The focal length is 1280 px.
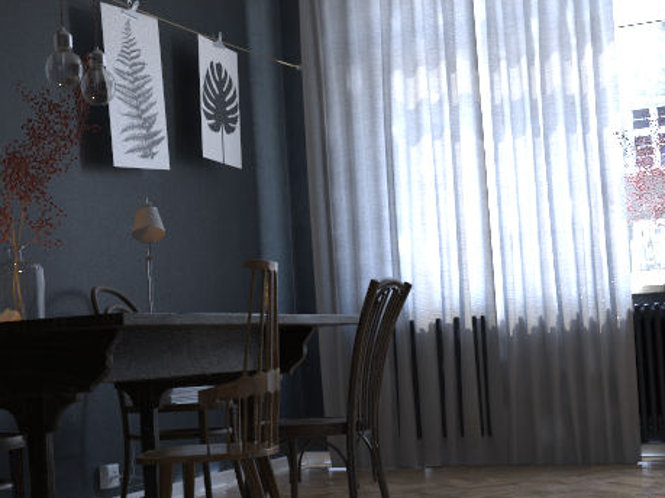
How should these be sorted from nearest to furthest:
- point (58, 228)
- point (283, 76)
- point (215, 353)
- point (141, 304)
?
point (215, 353) < point (58, 228) < point (141, 304) < point (283, 76)

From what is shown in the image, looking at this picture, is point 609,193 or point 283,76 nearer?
point 609,193

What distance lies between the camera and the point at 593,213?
6138 mm

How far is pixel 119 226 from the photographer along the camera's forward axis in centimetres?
530

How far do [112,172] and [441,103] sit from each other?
77.2 inches

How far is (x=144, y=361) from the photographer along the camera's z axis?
3.42m

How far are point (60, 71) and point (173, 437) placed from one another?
153 cm

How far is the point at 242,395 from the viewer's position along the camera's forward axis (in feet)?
10.3

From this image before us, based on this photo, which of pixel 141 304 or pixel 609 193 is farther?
pixel 609 193

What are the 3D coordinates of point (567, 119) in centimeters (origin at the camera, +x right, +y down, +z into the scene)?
(112, -62, 623)

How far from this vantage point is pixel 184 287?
5.78 metres

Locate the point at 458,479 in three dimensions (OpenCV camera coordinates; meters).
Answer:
(0.56, 1.04, 5.75)

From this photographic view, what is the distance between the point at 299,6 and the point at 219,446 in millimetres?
4089

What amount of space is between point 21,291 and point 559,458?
304cm

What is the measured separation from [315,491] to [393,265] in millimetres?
1415

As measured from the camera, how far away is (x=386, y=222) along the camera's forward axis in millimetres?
6614

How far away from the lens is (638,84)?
6537 mm

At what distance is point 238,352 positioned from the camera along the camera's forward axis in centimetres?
396

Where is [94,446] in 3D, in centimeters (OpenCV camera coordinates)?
(-93, 78, 497)

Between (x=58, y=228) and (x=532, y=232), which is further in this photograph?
(x=532, y=232)

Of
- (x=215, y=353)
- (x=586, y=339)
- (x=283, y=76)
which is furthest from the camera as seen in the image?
(x=283, y=76)

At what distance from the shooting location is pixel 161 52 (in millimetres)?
5778

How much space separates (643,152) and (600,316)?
940 millimetres
